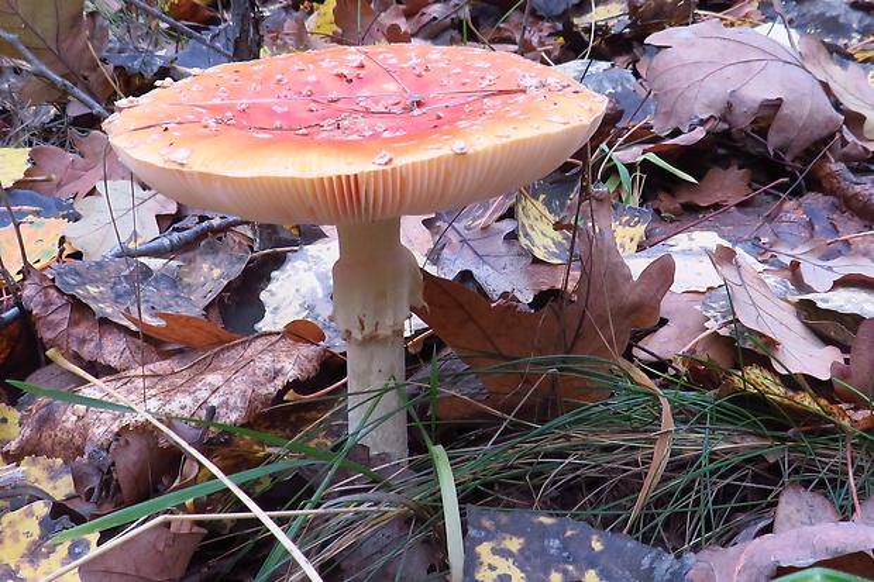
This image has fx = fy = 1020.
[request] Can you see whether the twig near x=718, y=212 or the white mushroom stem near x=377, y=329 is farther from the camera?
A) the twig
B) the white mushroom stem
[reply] A) the twig
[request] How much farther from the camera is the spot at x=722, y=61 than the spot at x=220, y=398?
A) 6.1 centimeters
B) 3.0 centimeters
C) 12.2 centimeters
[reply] C) 12.2 centimeters
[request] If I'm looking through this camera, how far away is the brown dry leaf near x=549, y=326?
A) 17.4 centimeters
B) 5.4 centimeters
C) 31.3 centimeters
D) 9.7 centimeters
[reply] C) 31.3 centimeters
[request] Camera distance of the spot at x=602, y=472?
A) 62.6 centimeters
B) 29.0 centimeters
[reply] B) 29.0 centimeters
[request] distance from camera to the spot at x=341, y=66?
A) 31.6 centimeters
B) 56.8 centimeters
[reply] A) 31.6 centimeters
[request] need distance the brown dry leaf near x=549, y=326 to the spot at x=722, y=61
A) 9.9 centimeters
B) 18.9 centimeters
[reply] B) 18.9 centimeters
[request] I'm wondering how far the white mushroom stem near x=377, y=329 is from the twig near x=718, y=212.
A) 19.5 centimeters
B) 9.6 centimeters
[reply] A) 19.5 centimeters
